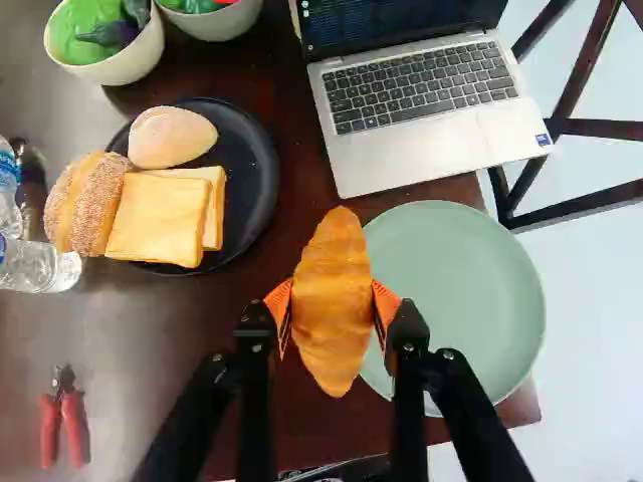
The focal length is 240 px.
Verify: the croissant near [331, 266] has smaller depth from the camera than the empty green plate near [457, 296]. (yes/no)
yes
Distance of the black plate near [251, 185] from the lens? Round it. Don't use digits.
thirty-three centimetres
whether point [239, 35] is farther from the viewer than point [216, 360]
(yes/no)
yes
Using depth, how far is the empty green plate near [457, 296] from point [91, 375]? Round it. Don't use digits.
forty-seven centimetres
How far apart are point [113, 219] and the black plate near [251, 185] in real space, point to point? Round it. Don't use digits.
seventeen centimetres
